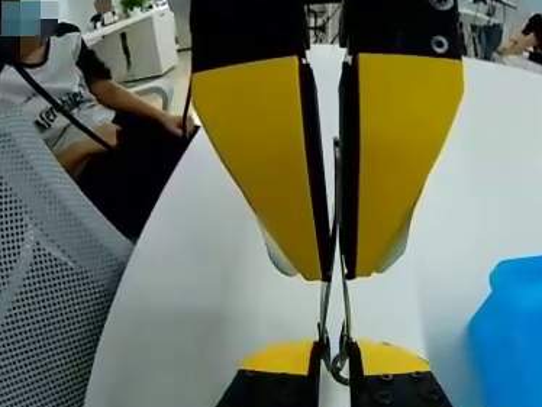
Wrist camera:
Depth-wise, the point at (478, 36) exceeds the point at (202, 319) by 4.6 ft.
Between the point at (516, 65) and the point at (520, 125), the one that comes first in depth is the point at (520, 125).
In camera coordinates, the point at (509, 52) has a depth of 4.7 ft.
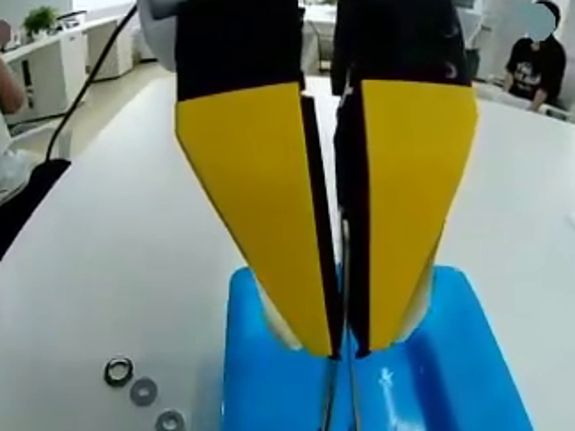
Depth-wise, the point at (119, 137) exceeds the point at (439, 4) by 1.3 ft.
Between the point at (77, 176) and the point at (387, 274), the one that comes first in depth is the point at (387, 274).
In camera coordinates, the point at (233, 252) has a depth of 0.9 ft.
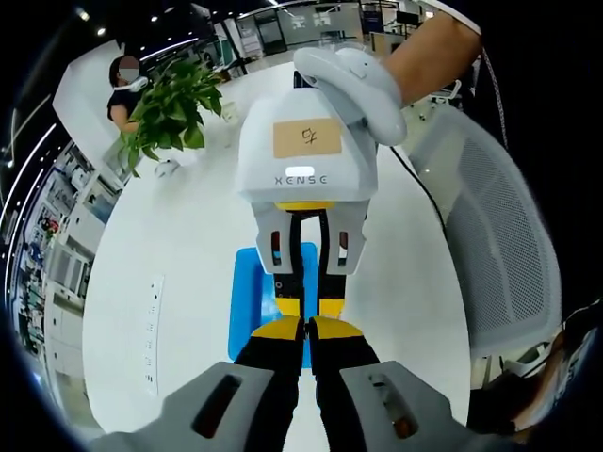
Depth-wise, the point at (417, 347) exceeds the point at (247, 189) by 0.4 ft.
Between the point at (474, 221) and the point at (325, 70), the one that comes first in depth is the point at (325, 70).
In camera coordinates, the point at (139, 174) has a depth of 2.3 ft.
